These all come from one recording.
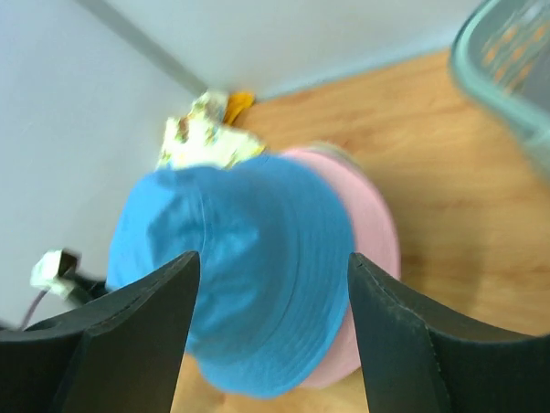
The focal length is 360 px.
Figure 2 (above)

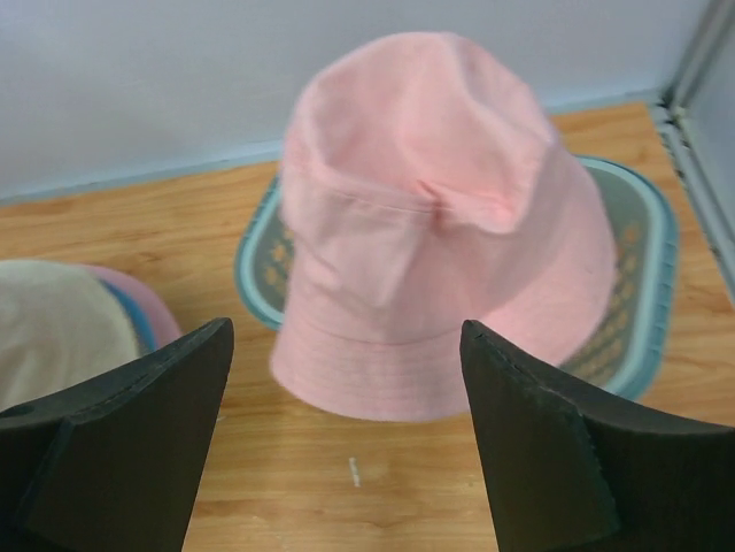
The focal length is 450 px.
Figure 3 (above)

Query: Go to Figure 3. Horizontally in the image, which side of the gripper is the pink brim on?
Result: left
